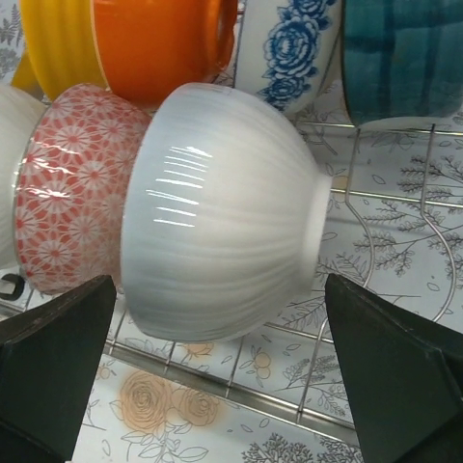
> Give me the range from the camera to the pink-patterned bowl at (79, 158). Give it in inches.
approximately 6.3in
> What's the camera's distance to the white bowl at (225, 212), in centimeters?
approximately 12.6cm
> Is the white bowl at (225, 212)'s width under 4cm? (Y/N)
N
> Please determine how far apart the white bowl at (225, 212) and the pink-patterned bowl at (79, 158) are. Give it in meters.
approximately 0.074m
